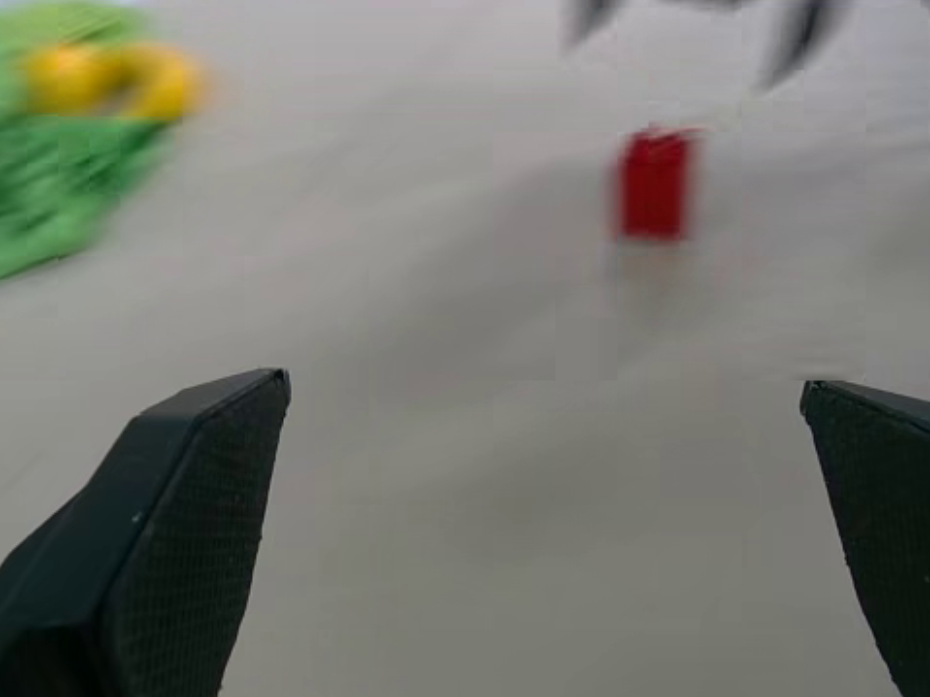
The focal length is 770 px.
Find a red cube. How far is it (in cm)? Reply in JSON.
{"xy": [655, 173], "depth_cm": 33.1}
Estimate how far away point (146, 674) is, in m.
0.06
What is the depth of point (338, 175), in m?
0.45
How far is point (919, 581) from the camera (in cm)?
7.5
